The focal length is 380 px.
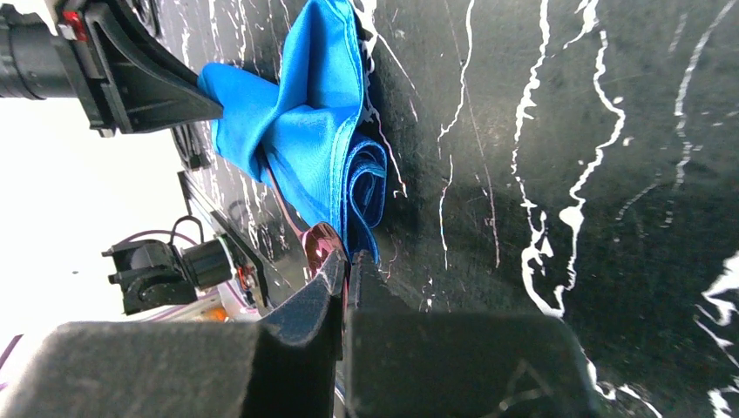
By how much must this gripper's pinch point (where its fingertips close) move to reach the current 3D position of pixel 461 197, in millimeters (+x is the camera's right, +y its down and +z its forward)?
(45, -24, 3)

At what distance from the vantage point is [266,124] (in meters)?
0.22

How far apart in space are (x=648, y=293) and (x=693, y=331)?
0.01 m

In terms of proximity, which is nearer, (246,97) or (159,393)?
(159,393)

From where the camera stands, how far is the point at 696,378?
0.334ft

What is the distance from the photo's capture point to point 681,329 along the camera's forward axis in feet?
0.33

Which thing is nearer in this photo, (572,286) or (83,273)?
(572,286)

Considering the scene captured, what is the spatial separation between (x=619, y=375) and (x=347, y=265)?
0.310ft

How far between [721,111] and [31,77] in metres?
0.39

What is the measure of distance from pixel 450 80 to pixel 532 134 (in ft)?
0.12

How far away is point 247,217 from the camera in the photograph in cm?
43.5

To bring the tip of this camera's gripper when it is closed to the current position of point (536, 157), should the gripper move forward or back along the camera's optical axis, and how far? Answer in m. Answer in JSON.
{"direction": "back", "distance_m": 0.029}

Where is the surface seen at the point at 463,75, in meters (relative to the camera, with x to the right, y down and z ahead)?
(0.033, -0.049, 0.134)

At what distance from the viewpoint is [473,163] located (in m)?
0.14

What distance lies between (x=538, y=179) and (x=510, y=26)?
0.159ft

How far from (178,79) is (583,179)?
0.31 m

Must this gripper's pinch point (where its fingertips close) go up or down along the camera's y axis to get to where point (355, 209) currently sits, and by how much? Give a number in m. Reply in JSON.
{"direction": "up", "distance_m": 0.019}

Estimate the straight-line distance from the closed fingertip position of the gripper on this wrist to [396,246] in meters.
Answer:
0.06

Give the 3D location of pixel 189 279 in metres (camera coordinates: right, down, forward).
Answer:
(-0.228, 0.085, 0.475)

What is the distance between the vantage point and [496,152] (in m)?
0.13

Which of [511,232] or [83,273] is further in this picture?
[83,273]

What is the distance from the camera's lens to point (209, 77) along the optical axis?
1.050 ft

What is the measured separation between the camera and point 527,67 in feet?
0.38

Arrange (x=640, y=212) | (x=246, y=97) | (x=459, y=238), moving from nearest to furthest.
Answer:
1. (x=640, y=212)
2. (x=459, y=238)
3. (x=246, y=97)

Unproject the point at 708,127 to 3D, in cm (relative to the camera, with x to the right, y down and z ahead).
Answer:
(7.7, -1.9, 8.4)

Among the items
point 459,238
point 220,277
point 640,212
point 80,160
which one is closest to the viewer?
point 640,212

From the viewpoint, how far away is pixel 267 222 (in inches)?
14.74
